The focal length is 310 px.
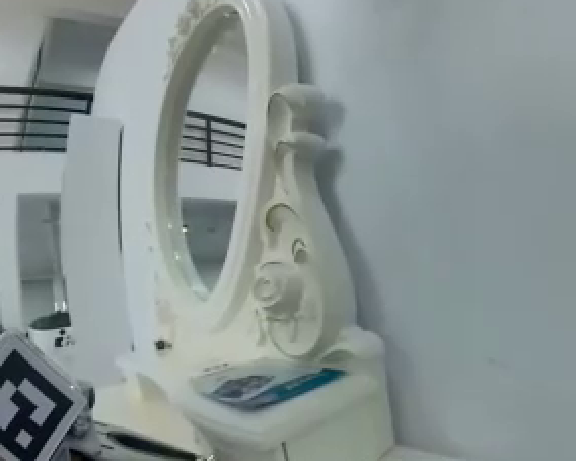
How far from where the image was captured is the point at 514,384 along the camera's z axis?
184mm

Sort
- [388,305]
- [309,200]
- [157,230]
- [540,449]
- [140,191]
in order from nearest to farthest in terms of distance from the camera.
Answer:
[540,449]
[388,305]
[309,200]
[157,230]
[140,191]

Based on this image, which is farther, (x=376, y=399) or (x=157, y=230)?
(x=157, y=230)

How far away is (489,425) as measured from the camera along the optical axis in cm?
19.3

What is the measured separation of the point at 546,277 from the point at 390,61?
0.278 m

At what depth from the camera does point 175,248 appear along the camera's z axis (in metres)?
0.737

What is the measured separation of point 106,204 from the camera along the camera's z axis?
1.438 meters

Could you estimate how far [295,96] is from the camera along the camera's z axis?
13.88 inches

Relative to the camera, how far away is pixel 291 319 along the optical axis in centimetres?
34.1

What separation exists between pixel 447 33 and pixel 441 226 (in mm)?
201

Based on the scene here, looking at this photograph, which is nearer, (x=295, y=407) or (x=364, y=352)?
(x=295, y=407)

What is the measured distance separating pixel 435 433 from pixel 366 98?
0.374 m

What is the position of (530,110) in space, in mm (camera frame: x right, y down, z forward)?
(188, -113, 203)

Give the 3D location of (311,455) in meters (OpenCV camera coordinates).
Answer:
(0.008, 0.172, 0.198)

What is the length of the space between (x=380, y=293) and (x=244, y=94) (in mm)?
438

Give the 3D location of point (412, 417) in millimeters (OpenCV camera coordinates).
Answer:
(120, 190, 255)

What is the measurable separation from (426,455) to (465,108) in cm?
34.3

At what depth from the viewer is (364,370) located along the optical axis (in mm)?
263

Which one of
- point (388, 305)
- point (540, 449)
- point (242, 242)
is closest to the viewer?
point (540, 449)

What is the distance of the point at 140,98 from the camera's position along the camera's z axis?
1.297m

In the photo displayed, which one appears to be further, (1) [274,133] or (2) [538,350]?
(1) [274,133]

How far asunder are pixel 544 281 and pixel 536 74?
0.179 meters

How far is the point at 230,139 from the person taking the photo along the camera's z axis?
61.3cm
